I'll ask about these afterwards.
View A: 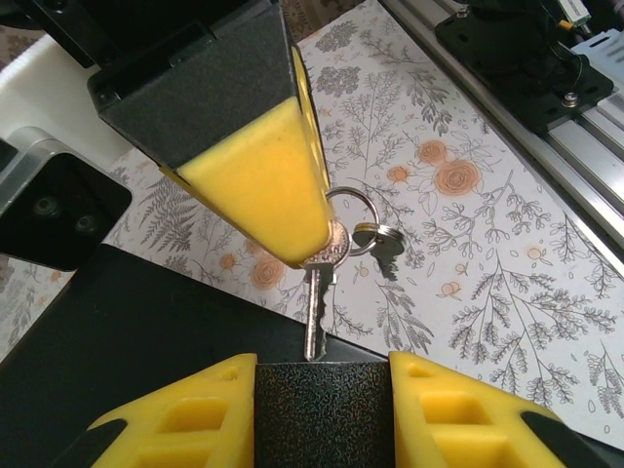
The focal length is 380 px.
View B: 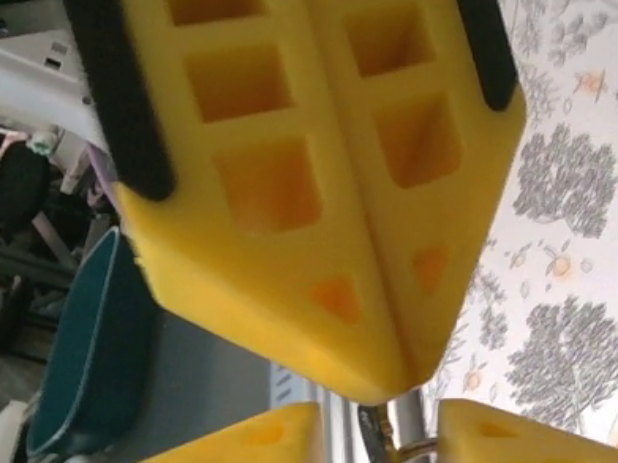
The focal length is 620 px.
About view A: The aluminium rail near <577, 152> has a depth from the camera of 0.31 m.
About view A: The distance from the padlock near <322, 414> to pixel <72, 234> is 0.12 m.
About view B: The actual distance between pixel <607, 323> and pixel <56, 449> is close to 0.58 m.
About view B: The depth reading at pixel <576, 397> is 0.25 m.
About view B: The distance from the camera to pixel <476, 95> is 0.07 m.
